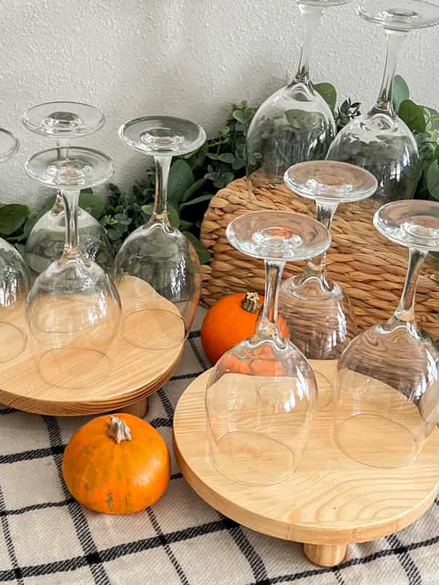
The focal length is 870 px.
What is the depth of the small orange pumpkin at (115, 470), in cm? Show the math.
Opposite edges: (61, 464), (170, 464)
Real size ≈ 12.3 cm
Apparent size = 170 − 61 = 109 px
Distance = focal length × real size ÷ apparent size = 870 × 12.3 ÷ 109 = 98.2 cm
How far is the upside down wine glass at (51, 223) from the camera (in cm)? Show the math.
Opposite edges: (34, 106), (42, 272)
Real size ≈ 21.6 cm
Apparent size = √((42 − 34)² + (272 − 106)²) = 166 px
Distance = focal length × real size ÷ apparent size = 870 × 21.6 ÷ 166 = 113.2 cm
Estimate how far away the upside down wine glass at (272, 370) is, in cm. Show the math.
Opposite edges: (282, 212), (247, 486)
Real size ≈ 30.5 cm
Apparent size = √((282 − 247)² + (486 − 212)²) = 276 px
Distance = focal length × real size ÷ apparent size = 870 × 30.5 ÷ 276 = 96.1 cm
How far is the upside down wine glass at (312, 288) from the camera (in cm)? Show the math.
Opposite edges: (331, 161), (321, 359)
Real size ≈ 24.5 cm
Apparent size = √((331 − 321)² + (359 − 161)²) = 198 px
Distance = focal length × real size ÷ apparent size = 870 × 24.5 ÷ 198 = 107.7 cm
